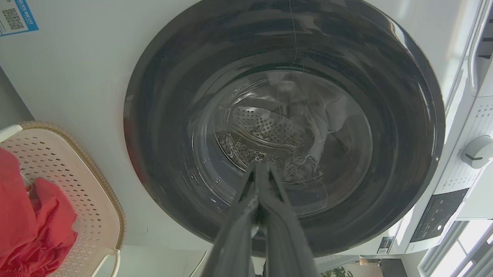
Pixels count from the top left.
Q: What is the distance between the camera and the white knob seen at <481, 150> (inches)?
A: 14.4 in, roughly.
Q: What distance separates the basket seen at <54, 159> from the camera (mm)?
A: Roughly 355 mm.
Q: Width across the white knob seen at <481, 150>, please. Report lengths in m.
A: It measures about 0.055 m.
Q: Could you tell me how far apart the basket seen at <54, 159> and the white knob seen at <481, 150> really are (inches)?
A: Around 27.8 in.
